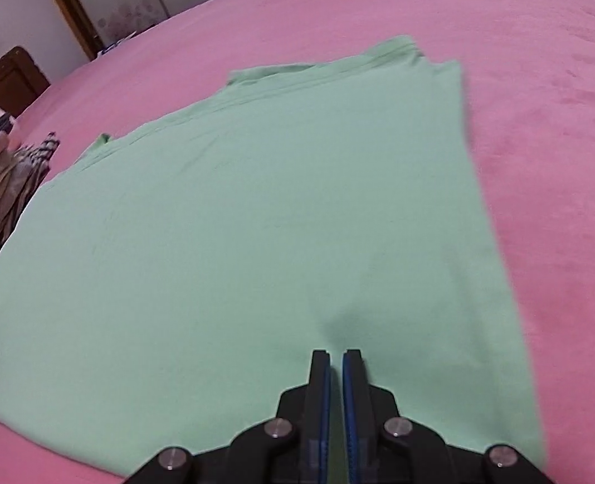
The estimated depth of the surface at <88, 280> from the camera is 8 inches.
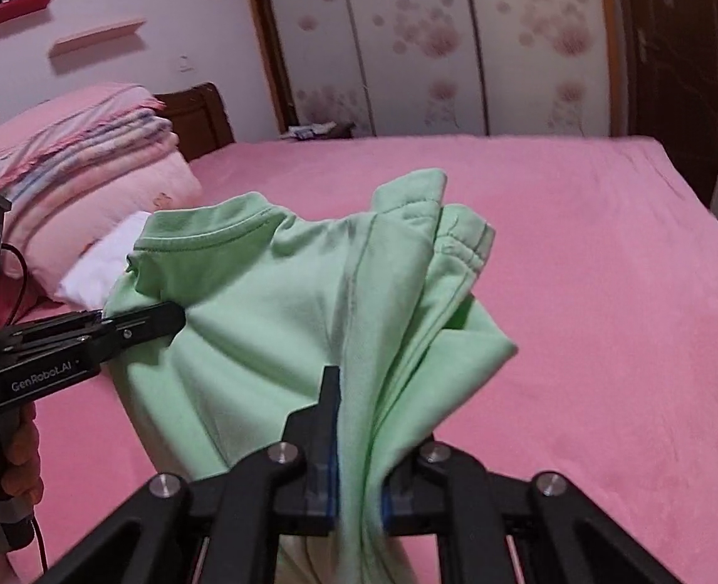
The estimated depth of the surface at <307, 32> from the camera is 78 inches.
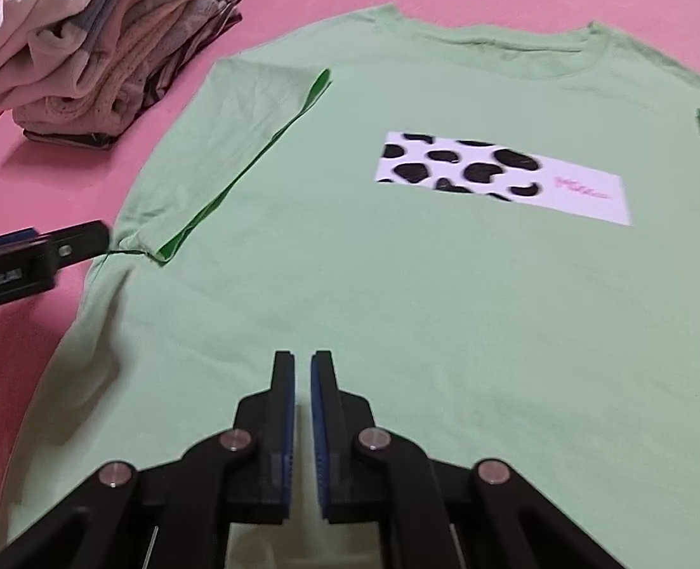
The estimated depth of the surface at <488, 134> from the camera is 8 inches.
